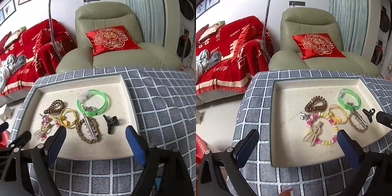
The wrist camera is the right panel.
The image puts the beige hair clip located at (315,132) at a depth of 16.8 cm.
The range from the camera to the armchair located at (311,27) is 84.8 cm.
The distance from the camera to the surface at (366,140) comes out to 14.8 cm.
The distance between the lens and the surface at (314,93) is 25.7 cm.
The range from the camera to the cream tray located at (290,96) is 24.8 cm.
